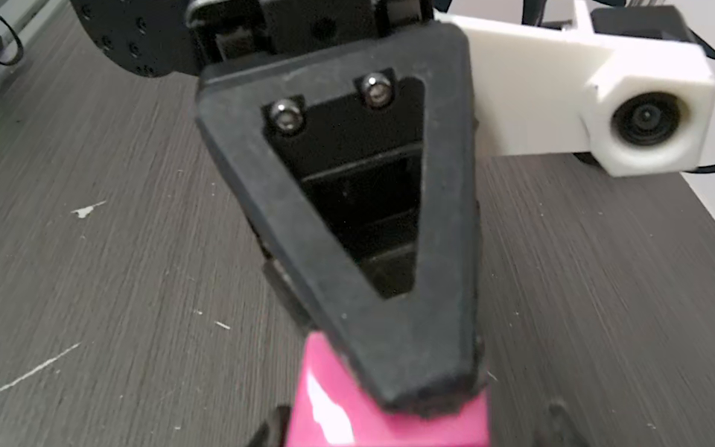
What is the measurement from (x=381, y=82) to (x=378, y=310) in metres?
0.050

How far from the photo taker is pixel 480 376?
0.082 m

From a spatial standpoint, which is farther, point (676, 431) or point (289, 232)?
point (676, 431)

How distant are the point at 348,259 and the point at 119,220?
32.8cm

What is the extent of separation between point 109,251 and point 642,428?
373 millimetres

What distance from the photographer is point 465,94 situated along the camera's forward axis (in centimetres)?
10.3

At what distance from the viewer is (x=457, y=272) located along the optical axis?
85 millimetres

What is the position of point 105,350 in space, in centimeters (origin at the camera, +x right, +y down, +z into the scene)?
(-13.8, 6.3, 31.8)

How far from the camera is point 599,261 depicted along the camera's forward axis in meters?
0.439

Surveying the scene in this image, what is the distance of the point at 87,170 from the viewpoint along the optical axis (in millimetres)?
402

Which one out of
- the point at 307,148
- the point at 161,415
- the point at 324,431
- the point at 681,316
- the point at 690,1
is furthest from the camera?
the point at 690,1

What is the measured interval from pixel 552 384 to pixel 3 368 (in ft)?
1.057

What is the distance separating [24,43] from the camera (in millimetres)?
484

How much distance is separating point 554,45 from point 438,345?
89 mm

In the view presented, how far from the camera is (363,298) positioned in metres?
0.085

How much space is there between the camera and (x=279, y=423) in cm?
9.3

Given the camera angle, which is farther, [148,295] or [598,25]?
[148,295]

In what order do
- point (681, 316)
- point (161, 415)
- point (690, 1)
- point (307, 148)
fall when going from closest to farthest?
point (307, 148), point (161, 415), point (681, 316), point (690, 1)

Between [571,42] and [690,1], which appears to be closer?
[571,42]

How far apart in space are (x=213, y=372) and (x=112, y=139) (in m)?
0.210

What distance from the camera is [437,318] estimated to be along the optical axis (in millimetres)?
81

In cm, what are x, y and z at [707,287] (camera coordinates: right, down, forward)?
(33.2, 5.8, 44.5)

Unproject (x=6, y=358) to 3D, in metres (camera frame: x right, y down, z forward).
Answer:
(-0.181, 0.063, 0.307)
